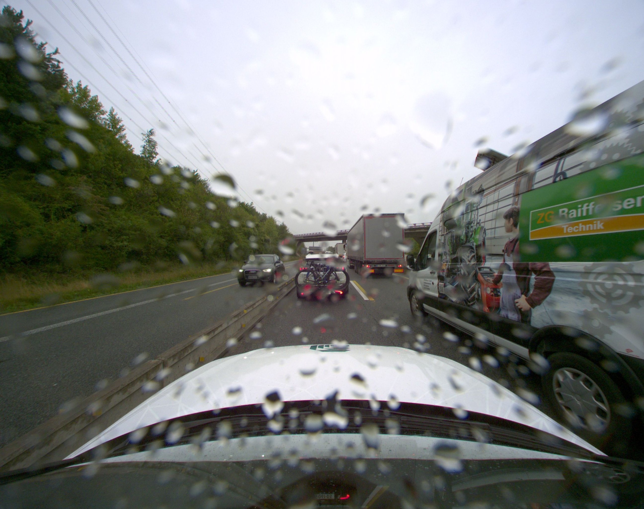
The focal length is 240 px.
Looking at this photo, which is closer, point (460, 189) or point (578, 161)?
point (578, 161)

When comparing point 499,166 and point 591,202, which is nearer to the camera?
point 591,202

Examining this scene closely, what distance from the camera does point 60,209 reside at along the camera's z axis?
11.9 metres

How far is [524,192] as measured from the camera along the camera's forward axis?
251 cm

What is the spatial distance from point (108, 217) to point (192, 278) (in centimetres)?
695

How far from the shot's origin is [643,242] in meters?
1.57

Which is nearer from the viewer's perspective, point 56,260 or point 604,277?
point 604,277

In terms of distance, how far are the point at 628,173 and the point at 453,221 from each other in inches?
91.4

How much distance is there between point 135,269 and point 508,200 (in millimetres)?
19606

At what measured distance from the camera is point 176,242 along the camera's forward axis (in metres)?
20.8

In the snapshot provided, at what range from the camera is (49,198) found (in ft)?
41.6

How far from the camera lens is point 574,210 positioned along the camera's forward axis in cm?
199

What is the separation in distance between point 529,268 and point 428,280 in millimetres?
2574

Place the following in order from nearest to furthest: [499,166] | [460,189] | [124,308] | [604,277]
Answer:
1. [604,277]
2. [499,166]
3. [460,189]
4. [124,308]

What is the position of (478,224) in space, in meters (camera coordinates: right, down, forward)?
(2.05, -0.38, 3.24)

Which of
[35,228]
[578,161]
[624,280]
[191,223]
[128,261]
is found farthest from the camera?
[191,223]

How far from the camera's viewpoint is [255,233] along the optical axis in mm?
44059

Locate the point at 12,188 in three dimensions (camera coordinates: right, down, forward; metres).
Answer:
(-15.51, -3.16, 11.89)

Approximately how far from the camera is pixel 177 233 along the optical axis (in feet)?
68.3

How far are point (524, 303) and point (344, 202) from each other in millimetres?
12672

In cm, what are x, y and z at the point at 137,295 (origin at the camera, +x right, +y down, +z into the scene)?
(-730, 164, 932)

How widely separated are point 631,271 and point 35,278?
56.2ft

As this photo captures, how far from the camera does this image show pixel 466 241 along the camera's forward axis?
138 inches
